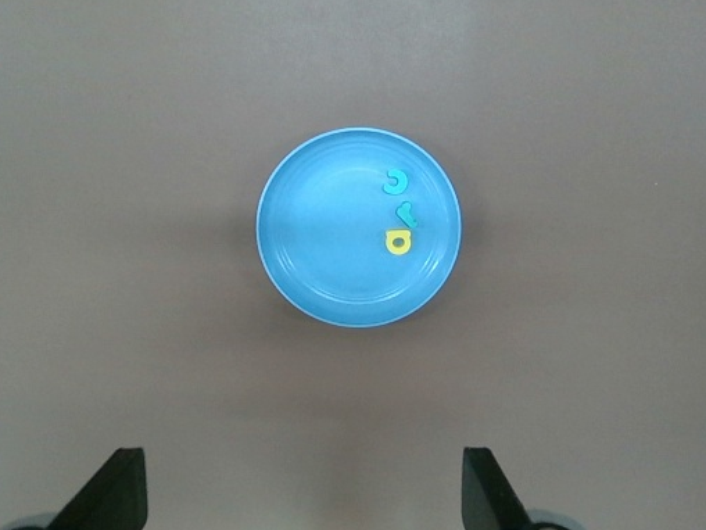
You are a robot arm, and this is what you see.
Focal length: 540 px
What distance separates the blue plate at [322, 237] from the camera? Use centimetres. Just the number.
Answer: 54.1
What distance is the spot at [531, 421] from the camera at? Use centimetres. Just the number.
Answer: 60.4
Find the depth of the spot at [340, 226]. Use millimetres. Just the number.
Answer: 538
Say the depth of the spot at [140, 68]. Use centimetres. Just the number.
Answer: 50.0
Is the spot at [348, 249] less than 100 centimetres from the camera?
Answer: Yes
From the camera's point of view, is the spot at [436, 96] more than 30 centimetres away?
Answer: Yes
